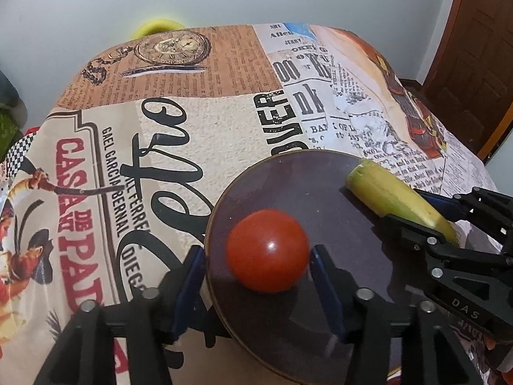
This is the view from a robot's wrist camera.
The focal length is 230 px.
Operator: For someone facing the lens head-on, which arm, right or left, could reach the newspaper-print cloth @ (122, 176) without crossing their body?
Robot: right
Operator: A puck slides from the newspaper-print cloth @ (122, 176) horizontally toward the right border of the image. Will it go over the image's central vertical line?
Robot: yes
